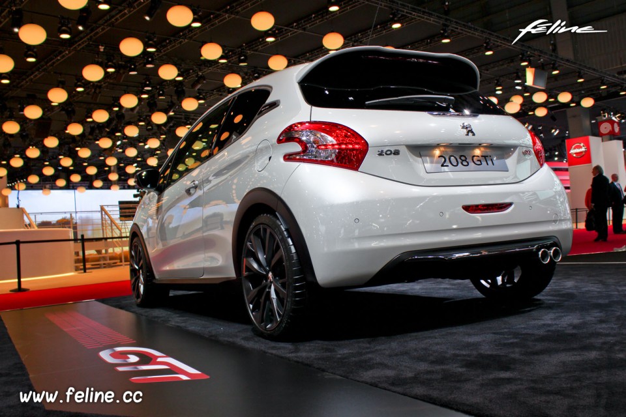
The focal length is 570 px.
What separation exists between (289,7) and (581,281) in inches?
473

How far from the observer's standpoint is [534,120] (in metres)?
30.2

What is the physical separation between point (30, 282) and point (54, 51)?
874cm

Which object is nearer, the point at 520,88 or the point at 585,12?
the point at 585,12

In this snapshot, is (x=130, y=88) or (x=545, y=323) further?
(x=130, y=88)

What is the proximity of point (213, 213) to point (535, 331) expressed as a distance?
197 centimetres

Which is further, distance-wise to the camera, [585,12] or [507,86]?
[507,86]

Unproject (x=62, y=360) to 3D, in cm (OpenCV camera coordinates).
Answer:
(-133, 81, 302)

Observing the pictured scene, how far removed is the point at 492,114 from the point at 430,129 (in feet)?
1.76

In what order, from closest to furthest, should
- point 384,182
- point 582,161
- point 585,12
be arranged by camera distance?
1. point 384,182
2. point 585,12
3. point 582,161

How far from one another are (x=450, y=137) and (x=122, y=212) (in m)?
21.7

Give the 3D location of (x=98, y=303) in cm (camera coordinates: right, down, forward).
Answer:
(-217, 96, 579)

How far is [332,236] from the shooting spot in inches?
103

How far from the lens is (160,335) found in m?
3.55

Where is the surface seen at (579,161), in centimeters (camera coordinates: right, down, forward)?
(1028, -180, 2206)

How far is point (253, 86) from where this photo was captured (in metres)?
3.61

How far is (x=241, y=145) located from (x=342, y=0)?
11.1 meters

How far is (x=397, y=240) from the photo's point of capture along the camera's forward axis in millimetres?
2660

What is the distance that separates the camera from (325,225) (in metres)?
2.62

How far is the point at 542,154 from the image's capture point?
3.26m

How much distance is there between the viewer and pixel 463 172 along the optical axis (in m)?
2.86

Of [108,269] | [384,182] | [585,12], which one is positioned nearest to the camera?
[384,182]

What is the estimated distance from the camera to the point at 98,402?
86.3 inches
